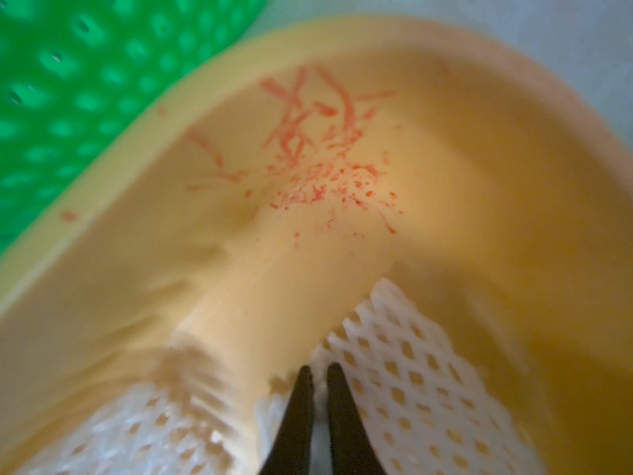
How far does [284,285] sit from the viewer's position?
99 millimetres

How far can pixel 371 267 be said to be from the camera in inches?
4.00

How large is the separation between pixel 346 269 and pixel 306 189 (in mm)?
32

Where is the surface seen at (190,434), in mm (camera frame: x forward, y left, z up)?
(95, 45, -65)

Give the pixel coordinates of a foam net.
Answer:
(404, 370)

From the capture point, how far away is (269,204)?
0.094 metres

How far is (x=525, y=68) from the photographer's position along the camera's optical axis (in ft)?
0.368

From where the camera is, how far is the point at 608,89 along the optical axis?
0.116m

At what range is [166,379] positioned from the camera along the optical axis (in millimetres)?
94

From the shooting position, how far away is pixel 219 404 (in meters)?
0.097

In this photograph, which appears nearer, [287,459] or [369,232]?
[287,459]

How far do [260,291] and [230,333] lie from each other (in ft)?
0.060

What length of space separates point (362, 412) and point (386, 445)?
0.52 inches

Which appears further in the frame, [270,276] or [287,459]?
[270,276]

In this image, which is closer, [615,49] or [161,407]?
[161,407]

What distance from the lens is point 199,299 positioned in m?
0.097

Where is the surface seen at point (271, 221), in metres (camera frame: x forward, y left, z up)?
(0.097, 0.017, 0.005)

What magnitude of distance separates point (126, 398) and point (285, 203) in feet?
0.270
